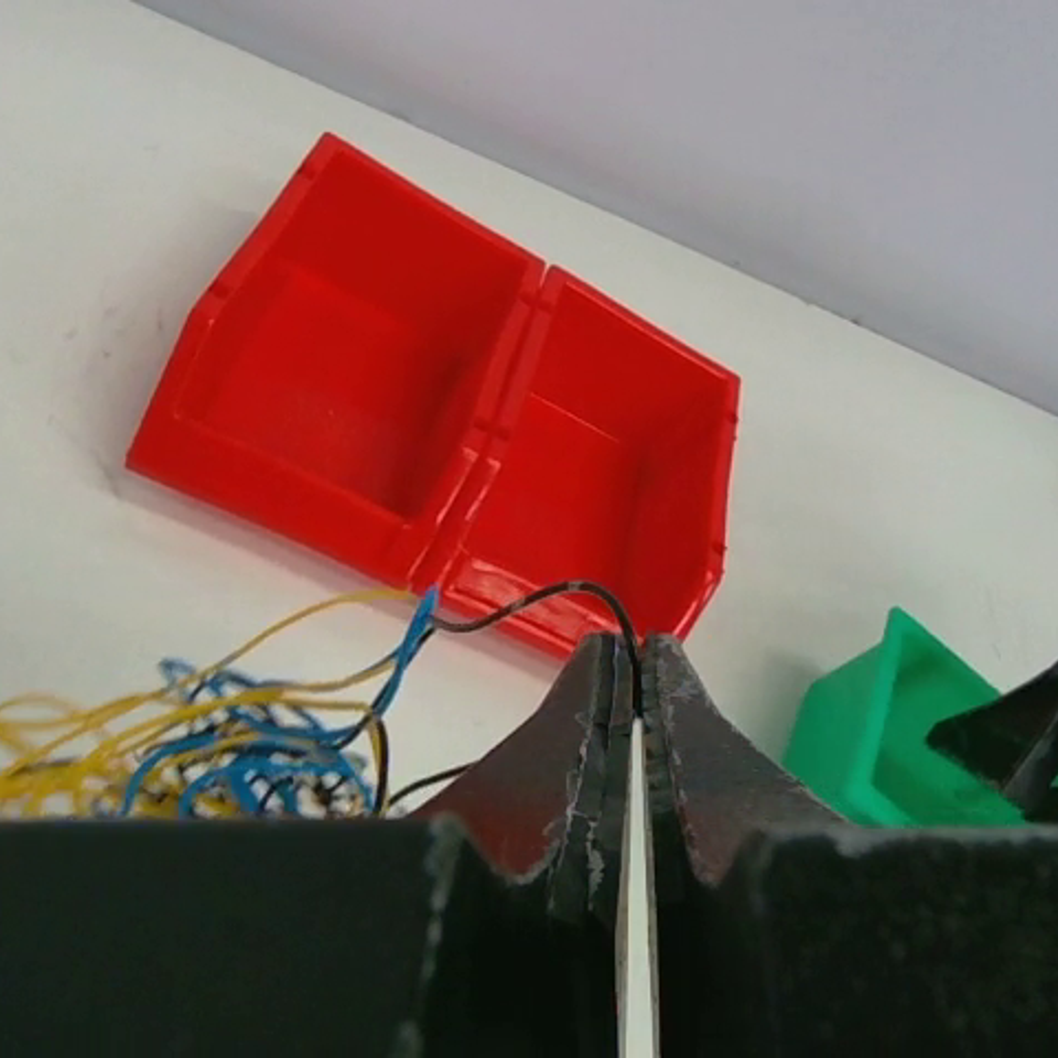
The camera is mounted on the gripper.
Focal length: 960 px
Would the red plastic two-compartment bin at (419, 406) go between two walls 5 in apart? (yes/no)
no

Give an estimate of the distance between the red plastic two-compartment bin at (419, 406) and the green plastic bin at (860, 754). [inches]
roughly 10.8 in

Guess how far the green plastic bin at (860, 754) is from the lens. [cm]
roughly 44.9 cm

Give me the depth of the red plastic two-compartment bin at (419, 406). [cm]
roughly 48.3 cm

